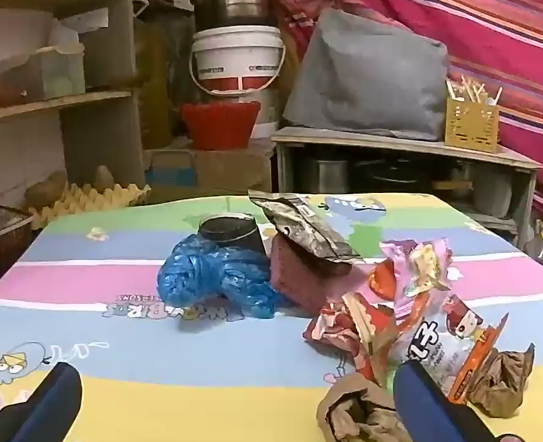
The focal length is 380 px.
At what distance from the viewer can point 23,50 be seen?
2.490 ft

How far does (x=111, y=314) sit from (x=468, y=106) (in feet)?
3.19

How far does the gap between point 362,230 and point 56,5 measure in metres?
0.95

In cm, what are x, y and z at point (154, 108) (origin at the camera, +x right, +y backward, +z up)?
(-34.5, -108.5, 34.8)

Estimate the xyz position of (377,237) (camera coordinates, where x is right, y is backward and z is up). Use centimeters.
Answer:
(14.7, -51.3, -2.0)

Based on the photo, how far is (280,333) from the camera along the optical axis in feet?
1.03

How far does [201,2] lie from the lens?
1.07 metres

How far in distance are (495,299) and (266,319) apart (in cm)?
24.7

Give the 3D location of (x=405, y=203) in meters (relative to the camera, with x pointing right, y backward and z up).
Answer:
(0.240, -0.653, 0.035)

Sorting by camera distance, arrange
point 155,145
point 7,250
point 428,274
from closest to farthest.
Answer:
point 428,274 → point 7,250 → point 155,145

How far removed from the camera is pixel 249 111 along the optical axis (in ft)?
3.28

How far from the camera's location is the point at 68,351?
0.28 meters

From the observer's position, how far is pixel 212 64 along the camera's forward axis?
3.692 ft

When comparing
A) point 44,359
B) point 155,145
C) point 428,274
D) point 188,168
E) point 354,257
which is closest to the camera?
point 44,359

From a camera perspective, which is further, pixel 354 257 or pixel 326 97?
pixel 326 97

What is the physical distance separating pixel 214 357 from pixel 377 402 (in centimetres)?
13.9

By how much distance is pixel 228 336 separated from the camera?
12.21 inches

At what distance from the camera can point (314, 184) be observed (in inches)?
44.57

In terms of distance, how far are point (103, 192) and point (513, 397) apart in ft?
3.19

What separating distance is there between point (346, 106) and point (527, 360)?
969 mm

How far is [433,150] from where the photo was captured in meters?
0.90

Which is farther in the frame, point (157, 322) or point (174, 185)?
point (174, 185)

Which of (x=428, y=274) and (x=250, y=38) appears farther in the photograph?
(x=250, y=38)
